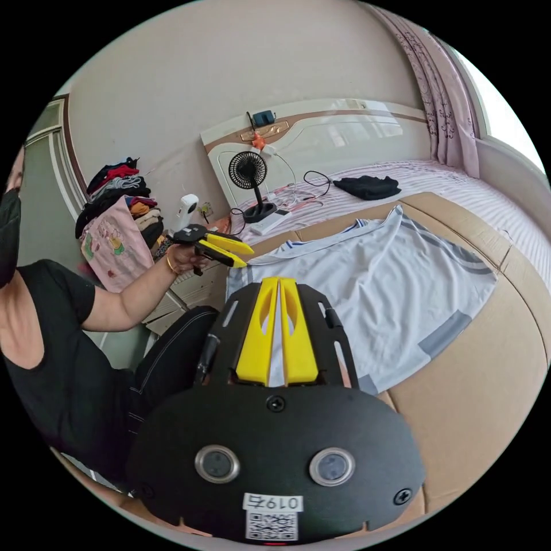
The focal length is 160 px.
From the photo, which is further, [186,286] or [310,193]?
[186,286]

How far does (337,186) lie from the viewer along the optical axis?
0.803 m

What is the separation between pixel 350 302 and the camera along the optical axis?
293 millimetres

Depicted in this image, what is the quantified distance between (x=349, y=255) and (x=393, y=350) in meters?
0.256

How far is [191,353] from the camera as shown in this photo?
0.362 m

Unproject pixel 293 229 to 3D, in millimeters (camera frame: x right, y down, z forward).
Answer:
(67, -204, 612)

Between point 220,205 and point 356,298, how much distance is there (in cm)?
121.2

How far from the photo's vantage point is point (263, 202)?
870 mm

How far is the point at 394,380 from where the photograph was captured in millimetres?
173

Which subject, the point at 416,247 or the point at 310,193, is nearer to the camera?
the point at 416,247

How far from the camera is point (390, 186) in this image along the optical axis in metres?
0.593

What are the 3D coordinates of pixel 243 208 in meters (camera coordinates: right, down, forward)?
(-0.206, -0.462, 0.938)

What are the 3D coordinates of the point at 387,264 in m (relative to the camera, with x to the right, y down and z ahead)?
(0.264, -0.042, 0.329)

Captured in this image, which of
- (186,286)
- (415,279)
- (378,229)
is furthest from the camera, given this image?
(186,286)

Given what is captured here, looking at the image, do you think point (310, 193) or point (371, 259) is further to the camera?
point (310, 193)

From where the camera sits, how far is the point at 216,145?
0.779 m

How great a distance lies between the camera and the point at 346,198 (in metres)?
0.687

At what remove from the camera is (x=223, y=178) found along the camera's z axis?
3.002 feet

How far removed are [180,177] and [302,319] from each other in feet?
4.573

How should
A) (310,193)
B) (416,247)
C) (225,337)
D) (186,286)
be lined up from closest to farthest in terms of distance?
(225,337) → (416,247) → (310,193) → (186,286)

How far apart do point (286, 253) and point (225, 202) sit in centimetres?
95.0

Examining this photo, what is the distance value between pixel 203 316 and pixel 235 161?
69.5 centimetres

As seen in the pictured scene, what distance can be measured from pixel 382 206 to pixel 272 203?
0.541 m
